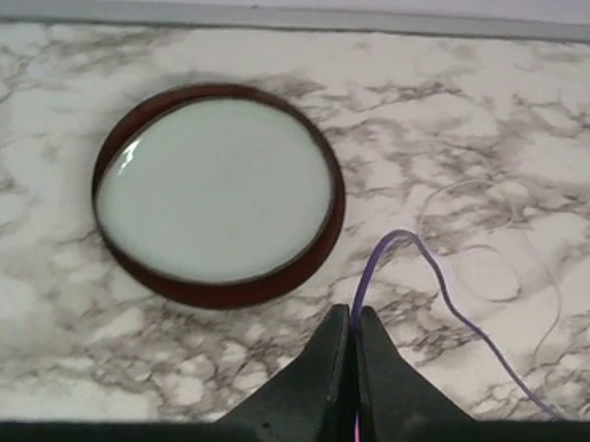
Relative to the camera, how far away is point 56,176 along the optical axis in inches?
21.15

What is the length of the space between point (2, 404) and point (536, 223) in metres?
0.476

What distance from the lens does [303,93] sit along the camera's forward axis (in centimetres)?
60.5

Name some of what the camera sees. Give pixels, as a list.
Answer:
- wires (391, 239)

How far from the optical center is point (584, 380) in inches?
21.03

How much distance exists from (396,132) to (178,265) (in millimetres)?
247

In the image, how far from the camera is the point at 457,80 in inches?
25.19

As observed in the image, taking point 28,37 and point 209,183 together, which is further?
point 28,37

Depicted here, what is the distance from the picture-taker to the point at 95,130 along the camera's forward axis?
0.558 m

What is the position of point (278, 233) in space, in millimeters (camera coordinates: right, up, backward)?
(-13, -10, -523)

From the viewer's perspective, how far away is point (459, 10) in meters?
0.684

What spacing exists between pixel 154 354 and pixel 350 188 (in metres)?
0.221

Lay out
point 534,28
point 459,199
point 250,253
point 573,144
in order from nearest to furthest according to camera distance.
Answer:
point 250,253 → point 459,199 → point 573,144 → point 534,28

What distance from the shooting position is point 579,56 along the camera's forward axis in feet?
2.235

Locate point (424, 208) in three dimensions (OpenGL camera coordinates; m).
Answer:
(0.120, 0.011, -0.577)

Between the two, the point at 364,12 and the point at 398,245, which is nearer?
the point at 398,245

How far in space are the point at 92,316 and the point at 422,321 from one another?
0.880ft

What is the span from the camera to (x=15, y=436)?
1.39 inches
